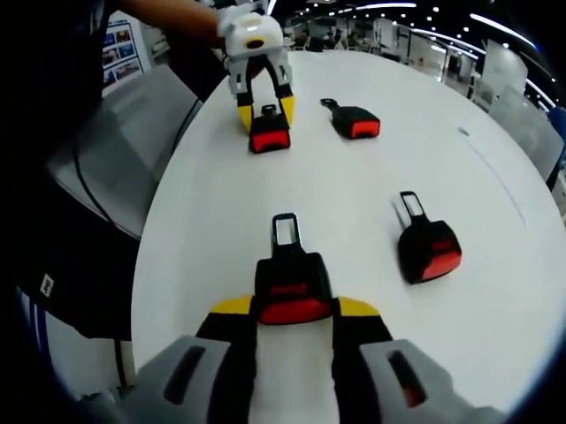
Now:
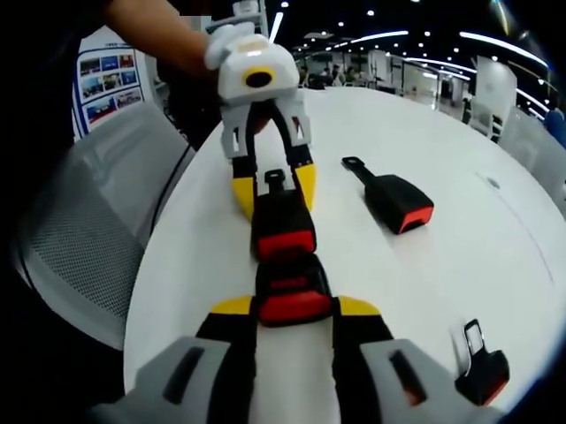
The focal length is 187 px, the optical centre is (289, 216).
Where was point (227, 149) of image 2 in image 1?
[233, 88]
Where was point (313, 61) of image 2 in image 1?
[315, 25]
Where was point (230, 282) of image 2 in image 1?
[232, 167]
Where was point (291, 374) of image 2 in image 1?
[268, 213]
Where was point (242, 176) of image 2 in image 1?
[243, 105]
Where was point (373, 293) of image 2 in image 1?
[328, 169]
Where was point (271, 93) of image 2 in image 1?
[264, 51]
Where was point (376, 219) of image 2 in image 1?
[338, 133]
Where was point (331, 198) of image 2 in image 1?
[307, 122]
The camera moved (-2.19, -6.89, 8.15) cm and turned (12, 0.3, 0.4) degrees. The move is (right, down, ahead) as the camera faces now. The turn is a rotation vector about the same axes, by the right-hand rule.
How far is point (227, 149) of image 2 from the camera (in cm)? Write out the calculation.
Match in image 1: (233, 88)
Lens distortion: too large to triangulate
Estimated depth ≈ 17.7 cm
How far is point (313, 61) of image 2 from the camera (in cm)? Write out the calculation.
Match in image 1: (315, 25)
Lens distortion: too large to triangulate
Estimated depth ≈ 428.2 cm
